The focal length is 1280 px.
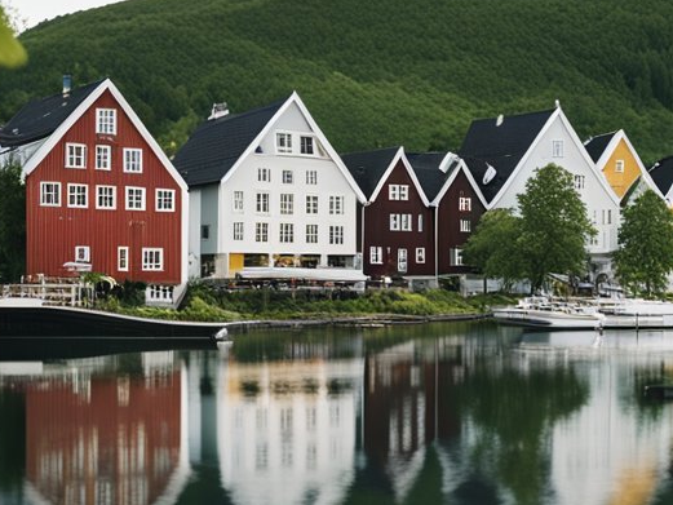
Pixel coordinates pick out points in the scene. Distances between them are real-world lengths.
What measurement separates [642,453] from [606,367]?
1846cm

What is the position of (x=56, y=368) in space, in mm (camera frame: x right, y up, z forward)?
(-8705, -3681, 41458)

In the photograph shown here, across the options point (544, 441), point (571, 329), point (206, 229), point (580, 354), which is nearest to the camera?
point (544, 441)

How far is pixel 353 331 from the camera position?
6123 cm

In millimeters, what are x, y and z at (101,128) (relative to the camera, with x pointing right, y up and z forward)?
(-11000, 5811, 63070)

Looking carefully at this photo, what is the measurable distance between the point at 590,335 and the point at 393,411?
104ft

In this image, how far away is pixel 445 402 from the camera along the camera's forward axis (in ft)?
104

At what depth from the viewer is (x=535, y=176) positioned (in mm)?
75493

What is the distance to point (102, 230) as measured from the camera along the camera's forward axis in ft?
207

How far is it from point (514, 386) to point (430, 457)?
12103 mm

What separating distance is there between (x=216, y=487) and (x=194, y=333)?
1279 inches

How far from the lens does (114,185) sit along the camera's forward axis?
208 ft

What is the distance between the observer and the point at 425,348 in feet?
163

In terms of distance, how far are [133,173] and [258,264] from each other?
11.5m

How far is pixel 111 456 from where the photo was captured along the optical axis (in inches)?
952

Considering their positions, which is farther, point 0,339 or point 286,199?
point 286,199

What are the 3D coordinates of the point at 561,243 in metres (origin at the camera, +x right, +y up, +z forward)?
(12.48, 0.53, 70.63)

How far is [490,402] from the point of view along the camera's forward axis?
3180cm

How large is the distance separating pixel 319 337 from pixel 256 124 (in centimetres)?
2040

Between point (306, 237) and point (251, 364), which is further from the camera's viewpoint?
point (306, 237)

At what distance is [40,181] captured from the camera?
202ft

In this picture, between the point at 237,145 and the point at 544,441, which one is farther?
the point at 237,145

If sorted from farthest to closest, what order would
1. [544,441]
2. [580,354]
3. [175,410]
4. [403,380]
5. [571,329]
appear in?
[571,329]
[580,354]
[403,380]
[175,410]
[544,441]
